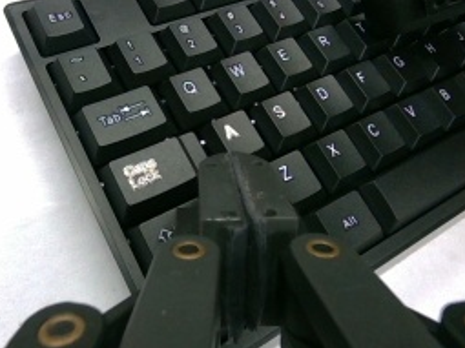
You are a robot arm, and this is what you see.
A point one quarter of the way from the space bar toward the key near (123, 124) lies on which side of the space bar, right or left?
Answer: Left
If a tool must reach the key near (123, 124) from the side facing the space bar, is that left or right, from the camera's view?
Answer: Right
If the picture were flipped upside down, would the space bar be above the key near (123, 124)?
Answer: Yes
